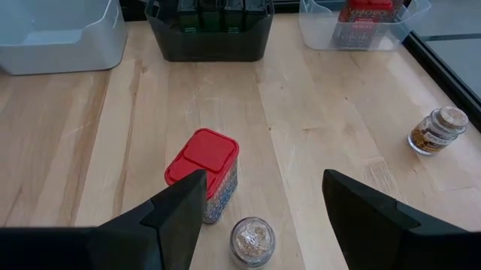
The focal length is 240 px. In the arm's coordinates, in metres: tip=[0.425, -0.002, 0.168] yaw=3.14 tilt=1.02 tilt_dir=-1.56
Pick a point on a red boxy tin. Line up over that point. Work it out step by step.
Red boxy tin: at (209, 152)
Where the gripper would land: (257, 243)
Offset right in the picture ≈ -0.041 m
Offset up in the picture ≈ 0.071 m
Picture right, in the arm's axes = (cos(yaw), sin(yaw)) = (cos(3.14), sin(3.14)) = (-1.000, 0.002)
Picture up, in the arm's axes = (-sin(yaw), cos(yaw)) = (-0.002, -1.000)
Move = offset right · picture right + offset up · picture up = -0.041 · (-1.000, 0.002) + 0.071 · (-0.002, -1.000) = (0.041, -0.071) m
Target = tip + move = (0.425, -0.002) + (0.041, -0.071) = (0.466, -0.073) m
Distance to move = √(0.041² + (-0.071)²) = 0.082 m
Lined up to begin with (within 0.02 m)? 0.082 ≥ 0.02, so no
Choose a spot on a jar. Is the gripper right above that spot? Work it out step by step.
Jar: at (443, 124)
Where the gripper would land: (257, 243)
Offset right in the picture ≈ 0.224 m
Offset up in the picture ≈ 0.131 m
Picture right, in the arm's axes = (cos(yaw), sin(yaw)) = (cos(3.14), sin(3.14)) = (-1.000, 0.002)
Picture up, in the arm's axes = (-sin(yaw), cos(yaw)) = (-0.002, -1.000)
Move = offset right · picture right + offset up · picture up = 0.224 · (-1.000, 0.002) + 0.131 · (-0.002, -1.000) = (-0.224, -0.131) m
Target = tip + move = (0.425, -0.002) + (-0.224, -0.131) = (0.201, -0.133) m
Distance to move = √((-0.224)² + (-0.131)²) = 0.259 m
Lined up (within 0.02 m)? 0.259 ≥ 0.02, so no
